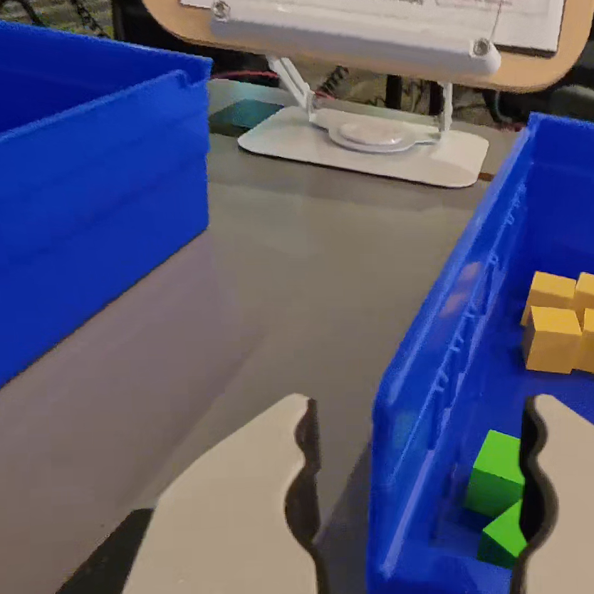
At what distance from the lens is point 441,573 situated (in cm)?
14.0

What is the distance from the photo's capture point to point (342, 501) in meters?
0.228

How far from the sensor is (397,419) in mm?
135

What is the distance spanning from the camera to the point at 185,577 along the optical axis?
7.7 cm

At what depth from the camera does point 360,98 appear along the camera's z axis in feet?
11.271

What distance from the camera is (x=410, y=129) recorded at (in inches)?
25.82

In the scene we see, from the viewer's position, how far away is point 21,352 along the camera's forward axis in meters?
0.307

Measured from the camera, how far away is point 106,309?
362 mm
